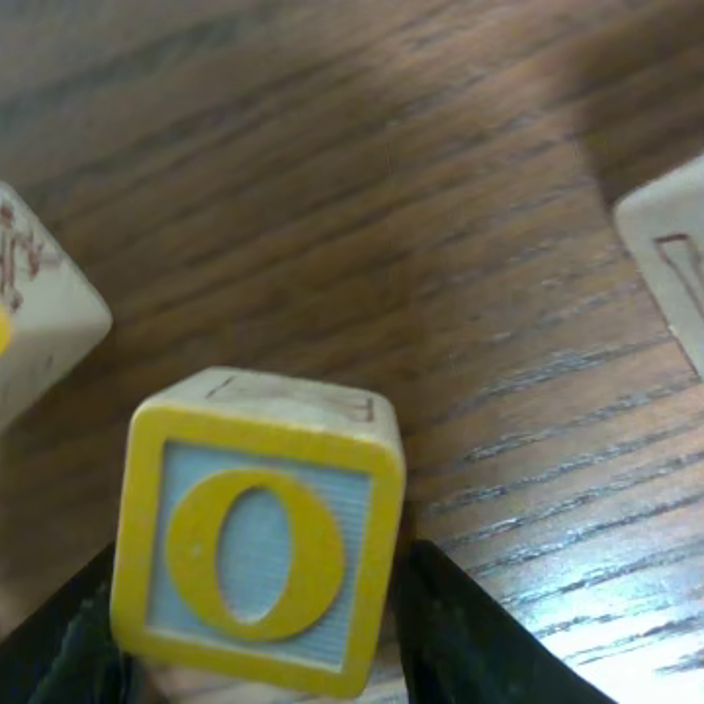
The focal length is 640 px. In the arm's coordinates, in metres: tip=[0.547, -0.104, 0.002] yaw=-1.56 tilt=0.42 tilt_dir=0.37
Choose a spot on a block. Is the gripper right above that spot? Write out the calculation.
Block: at (263, 495)
Where the gripper would land: (259, 577)
Offset right in the image: about 0.004 m
Offset up in the image: about 0.020 m
Image right, in the arm's axes = (cos(yaw), sin(yaw)) = (cos(-1.56), sin(-1.56)) = (0.011, -1.000)
Image up, in the arm's axes = (-sin(yaw), cos(yaw)) = (1.000, 0.011)
Move = offset right * image right + offset up * image up = 0.004 * (0.011, -1.000) + 0.020 * (1.000, 0.011) = (0.020, -0.004) m
Target = tip + move = (0.547, -0.104) + (0.020, -0.004) = (0.567, -0.108) m
Length of the move = sqrt(0.020^2 + (-0.004)^2) = 0.02040 m
Lined up (within 0.02 m)? 0.02040 >= 0.02, so no
